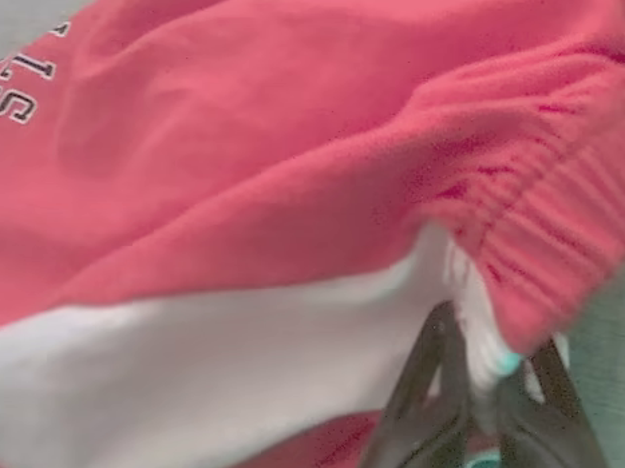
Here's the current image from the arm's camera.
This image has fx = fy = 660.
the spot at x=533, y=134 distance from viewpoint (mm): 92
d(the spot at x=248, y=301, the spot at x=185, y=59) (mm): 66
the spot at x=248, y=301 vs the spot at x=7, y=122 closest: spot at x=248, y=301
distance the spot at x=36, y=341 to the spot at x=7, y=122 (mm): 112
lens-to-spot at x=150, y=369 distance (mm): 116
